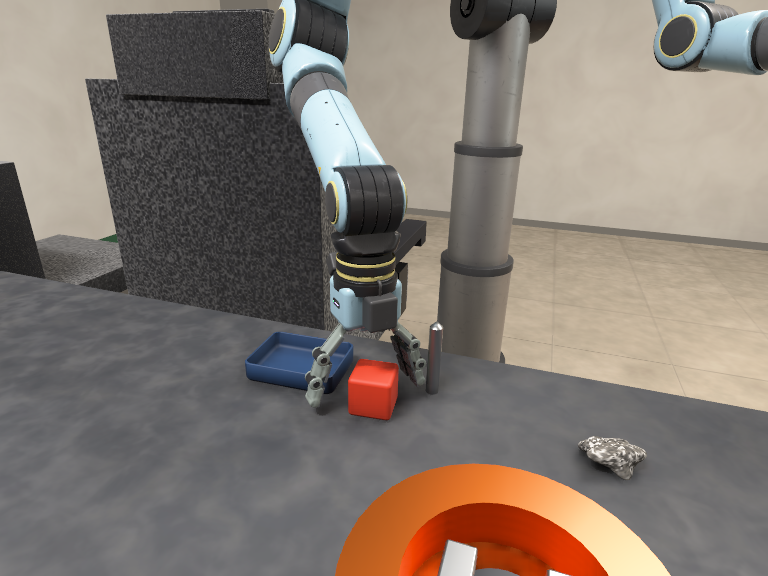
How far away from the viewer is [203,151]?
3.358ft

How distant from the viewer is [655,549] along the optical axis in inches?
15.79

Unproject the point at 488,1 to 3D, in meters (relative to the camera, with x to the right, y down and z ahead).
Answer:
(0.156, -0.429, 0.720)

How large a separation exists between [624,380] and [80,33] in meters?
3.249

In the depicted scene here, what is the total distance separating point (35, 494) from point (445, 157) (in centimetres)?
428.0

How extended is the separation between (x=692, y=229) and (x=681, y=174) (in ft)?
1.546

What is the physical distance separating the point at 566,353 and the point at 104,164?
1.904 m

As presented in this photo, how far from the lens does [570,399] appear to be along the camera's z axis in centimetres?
59.2

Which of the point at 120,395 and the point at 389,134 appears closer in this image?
the point at 120,395

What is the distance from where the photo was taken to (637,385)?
1.950m

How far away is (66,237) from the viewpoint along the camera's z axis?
1.829 metres

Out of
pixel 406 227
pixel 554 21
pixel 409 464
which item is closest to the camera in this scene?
pixel 409 464

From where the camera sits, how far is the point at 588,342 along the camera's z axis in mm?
2272

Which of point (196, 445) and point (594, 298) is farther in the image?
point (594, 298)

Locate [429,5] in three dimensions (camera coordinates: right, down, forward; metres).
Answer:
(0.377, -2.340, 3.985)

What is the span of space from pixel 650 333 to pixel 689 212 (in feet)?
6.995

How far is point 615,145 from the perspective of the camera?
392.5 centimetres

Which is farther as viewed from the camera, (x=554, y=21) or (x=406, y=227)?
(x=554, y=21)

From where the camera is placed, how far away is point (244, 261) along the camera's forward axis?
109.5cm

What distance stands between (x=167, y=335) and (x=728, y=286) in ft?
10.899

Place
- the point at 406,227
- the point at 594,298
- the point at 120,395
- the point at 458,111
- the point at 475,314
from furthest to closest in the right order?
the point at 458,111 > the point at 594,298 > the point at 406,227 > the point at 475,314 > the point at 120,395

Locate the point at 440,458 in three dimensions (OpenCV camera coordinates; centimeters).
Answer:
(5.8, 17.5, 49.4)

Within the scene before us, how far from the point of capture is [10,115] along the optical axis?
92.42 inches
